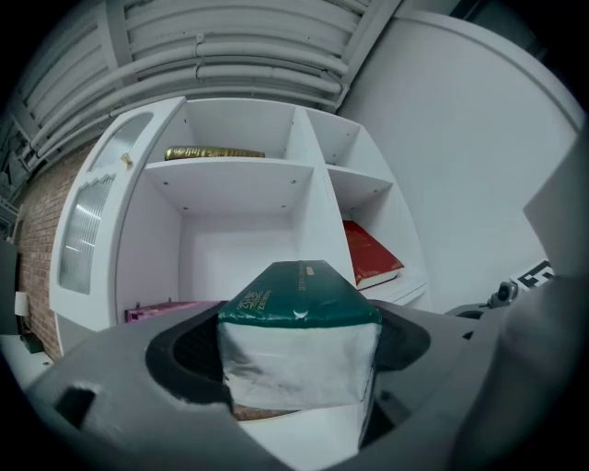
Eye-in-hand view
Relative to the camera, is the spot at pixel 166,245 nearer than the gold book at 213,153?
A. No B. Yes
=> A
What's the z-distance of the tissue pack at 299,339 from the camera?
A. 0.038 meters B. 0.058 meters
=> B
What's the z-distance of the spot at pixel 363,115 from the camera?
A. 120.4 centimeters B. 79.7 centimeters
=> B
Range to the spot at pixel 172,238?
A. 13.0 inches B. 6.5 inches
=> A
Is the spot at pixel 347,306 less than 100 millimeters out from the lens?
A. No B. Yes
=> B
